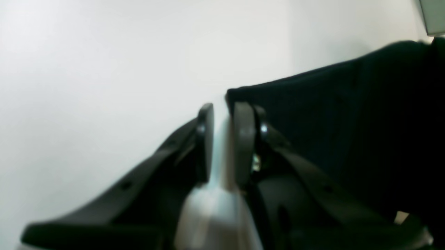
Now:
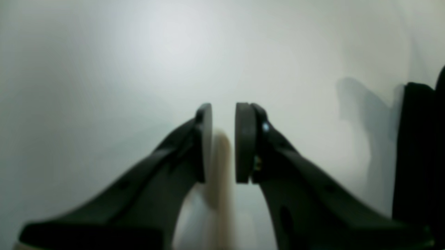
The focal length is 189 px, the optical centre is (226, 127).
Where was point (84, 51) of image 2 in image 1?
out of view
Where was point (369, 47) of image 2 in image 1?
out of view
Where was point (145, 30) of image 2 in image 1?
out of view
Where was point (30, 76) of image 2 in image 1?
out of view
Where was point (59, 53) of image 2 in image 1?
out of view
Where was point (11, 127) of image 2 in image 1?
out of view
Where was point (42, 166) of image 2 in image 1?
out of view
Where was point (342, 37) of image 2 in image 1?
out of view
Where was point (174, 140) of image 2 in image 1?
on the gripper
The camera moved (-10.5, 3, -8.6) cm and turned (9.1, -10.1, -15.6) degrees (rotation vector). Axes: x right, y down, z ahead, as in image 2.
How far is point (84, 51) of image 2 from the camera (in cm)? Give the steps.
Same point in image 1: out of view, so can't triangulate
Depth: about 12.9 cm
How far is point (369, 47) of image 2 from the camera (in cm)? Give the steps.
Same point in image 1: out of view, so can't triangulate
Depth: about 20.2 cm
